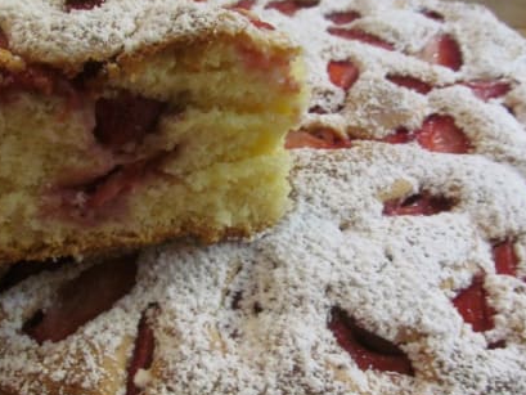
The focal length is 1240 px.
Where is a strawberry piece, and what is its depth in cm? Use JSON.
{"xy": [84, 299], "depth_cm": 32.5}
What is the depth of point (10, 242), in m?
0.330
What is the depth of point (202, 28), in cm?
30.6
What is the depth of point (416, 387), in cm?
30.4
